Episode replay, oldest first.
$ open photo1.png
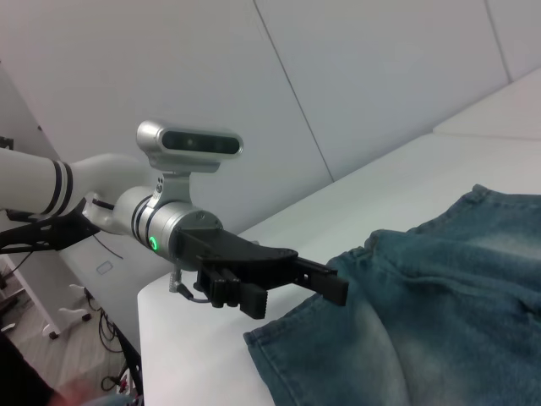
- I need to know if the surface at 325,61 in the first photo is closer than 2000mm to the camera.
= yep
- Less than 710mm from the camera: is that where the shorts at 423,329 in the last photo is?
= yep
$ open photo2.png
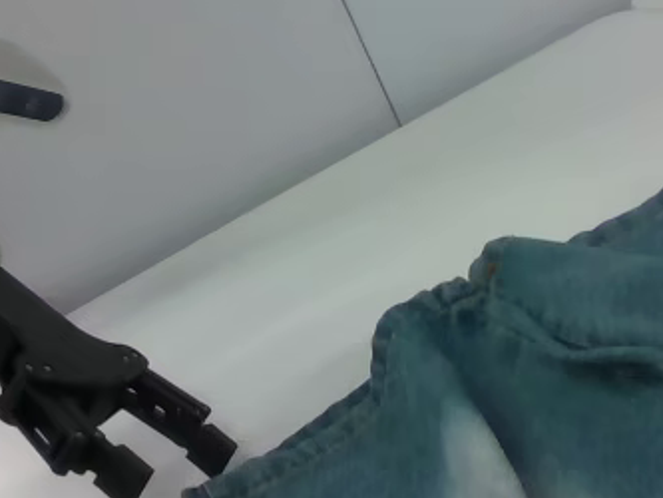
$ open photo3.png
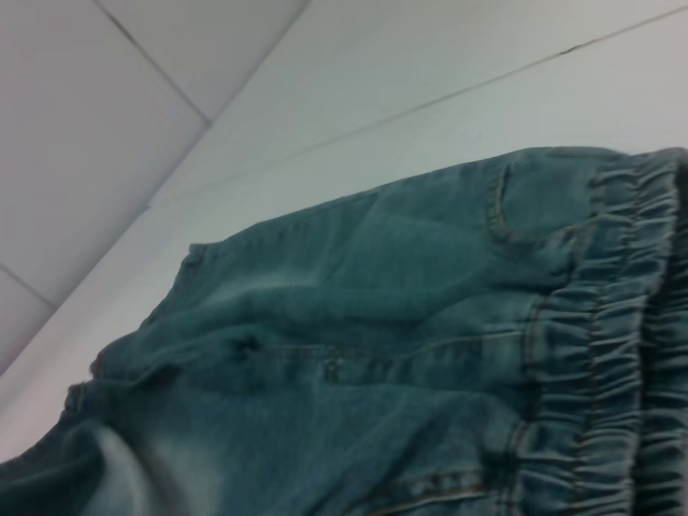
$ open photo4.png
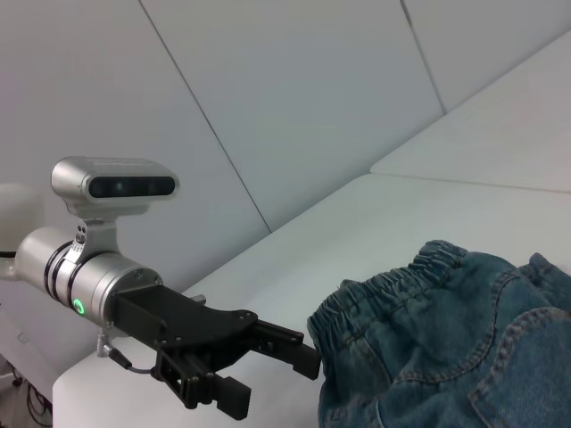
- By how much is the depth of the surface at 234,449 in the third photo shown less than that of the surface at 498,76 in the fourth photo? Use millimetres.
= 615
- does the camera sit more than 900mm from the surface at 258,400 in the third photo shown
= nope
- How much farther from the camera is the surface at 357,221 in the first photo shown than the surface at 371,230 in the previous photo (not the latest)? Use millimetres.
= 300
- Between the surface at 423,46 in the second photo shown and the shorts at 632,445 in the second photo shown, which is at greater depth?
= surface at 423,46 in the second photo shown
